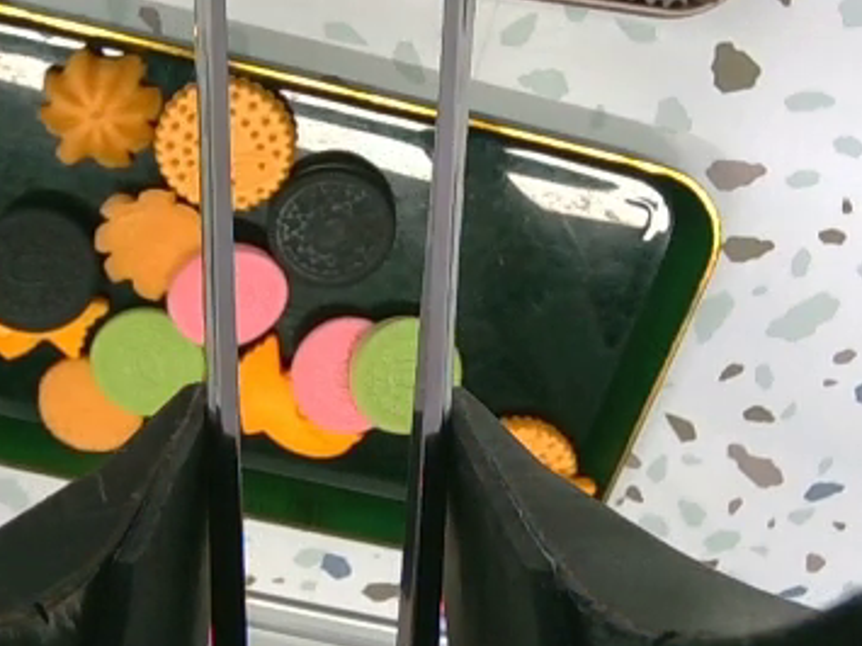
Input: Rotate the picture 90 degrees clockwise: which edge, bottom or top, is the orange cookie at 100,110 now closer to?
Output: top
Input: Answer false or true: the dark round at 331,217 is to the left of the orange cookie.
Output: false
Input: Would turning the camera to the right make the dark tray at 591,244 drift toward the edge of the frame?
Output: no
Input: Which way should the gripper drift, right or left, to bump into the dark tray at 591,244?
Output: right
